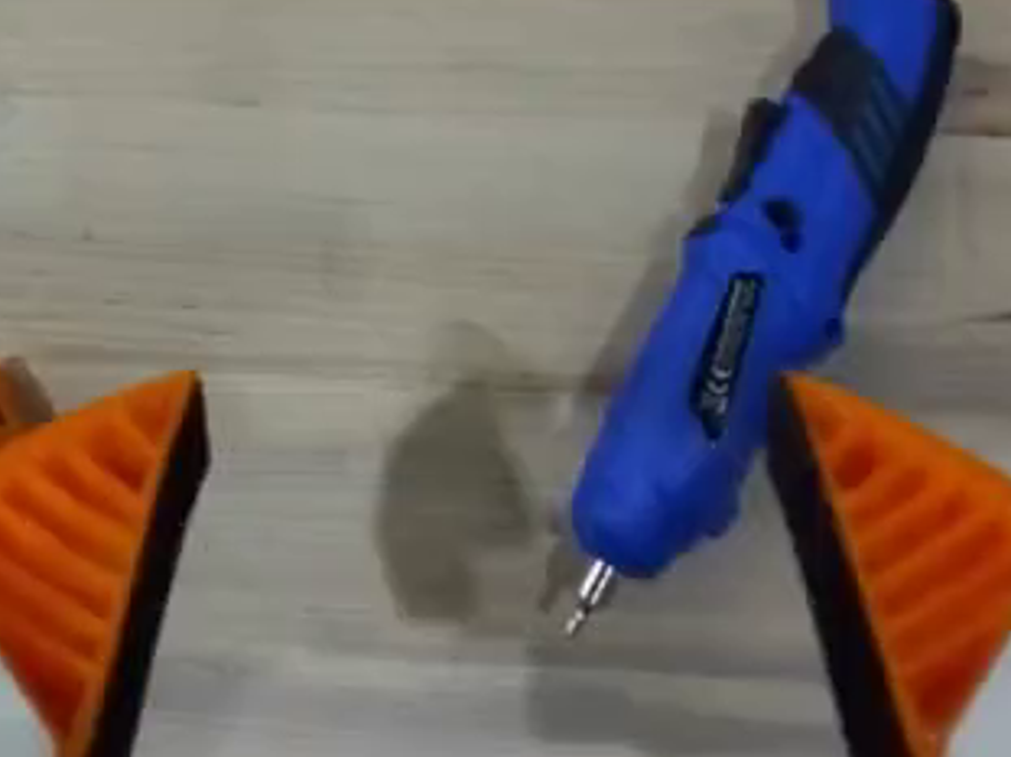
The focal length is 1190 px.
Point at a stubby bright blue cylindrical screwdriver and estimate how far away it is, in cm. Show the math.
Position in the image: (762, 342)
Edges: (681, 262), (840, 336)
Size in the image = √((840 − 681)² + (336 − 262)²) = 175 px
Real size ≈ 5.4 cm
Depth = focal length × real size / size in the image = 1190 × 5.4 / 175 = 36.7 cm
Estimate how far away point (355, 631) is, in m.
0.40
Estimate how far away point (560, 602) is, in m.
0.39
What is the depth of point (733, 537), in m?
0.39
